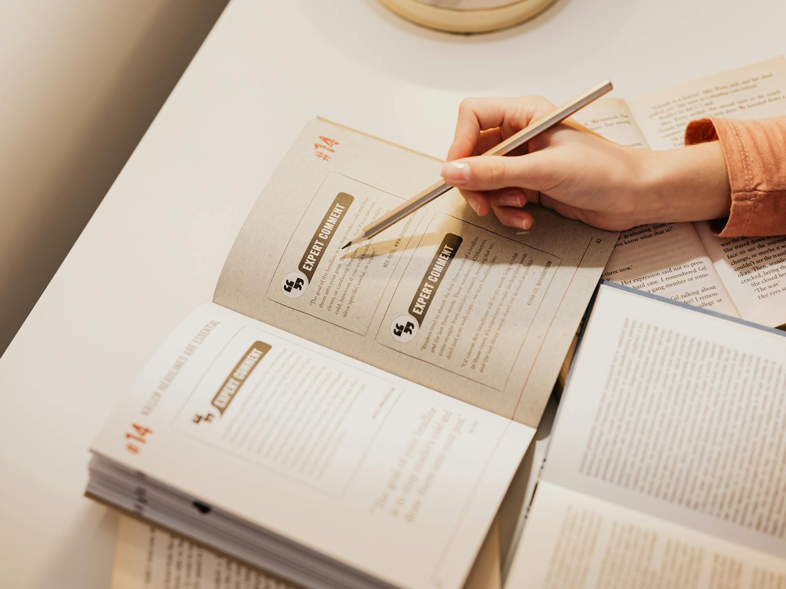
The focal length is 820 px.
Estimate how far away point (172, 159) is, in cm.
53.9
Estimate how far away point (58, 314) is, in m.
0.494
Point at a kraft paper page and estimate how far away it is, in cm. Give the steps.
Location: (412, 275)
Edge pixels: (251, 212), (573, 332)
Size in pixels = sqrt((573 - 251)**2 + (332 - 212)**2) = 344 px
Real size ~ 19.8 cm
Distance from the camera = focal length * real size / size in pixels = 820 * 19.8 / 344 = 47.2 cm
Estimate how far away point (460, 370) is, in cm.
45.2
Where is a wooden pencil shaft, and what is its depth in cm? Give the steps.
Location: (492, 151)
Edge pixels: (362, 235), (609, 82)
Size in pixels = sqrt((609 - 362)**2 + (235 - 82)**2) = 291 px
Real size ~ 16.8 cm
Distance from the camera = focal length * real size / size in pixels = 820 * 16.8 / 291 = 47.3 cm
